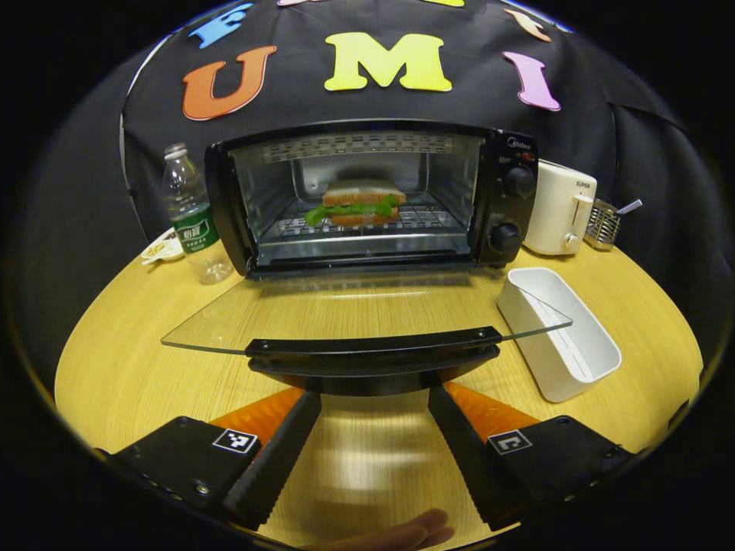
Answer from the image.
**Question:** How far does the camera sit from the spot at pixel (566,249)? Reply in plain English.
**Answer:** It's 27.8 cm away.

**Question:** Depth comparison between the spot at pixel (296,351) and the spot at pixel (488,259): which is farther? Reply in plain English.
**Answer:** Looks like the spot at pixel (488,259).

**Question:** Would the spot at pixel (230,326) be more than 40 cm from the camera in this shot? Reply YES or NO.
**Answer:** NO

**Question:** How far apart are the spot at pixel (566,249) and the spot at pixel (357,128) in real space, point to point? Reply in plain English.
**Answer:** It comes to 34.1 cm.

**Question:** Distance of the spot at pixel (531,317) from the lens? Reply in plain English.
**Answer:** Depth: 16.9 cm.

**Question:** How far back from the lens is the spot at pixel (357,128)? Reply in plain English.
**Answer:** It's roughly 17.0 cm from the lens.

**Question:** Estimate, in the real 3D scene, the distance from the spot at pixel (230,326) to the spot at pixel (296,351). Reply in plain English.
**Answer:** The distance is about 16.8 cm.

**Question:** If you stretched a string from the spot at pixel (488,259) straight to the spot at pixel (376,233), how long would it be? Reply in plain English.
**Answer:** ~13.4 cm

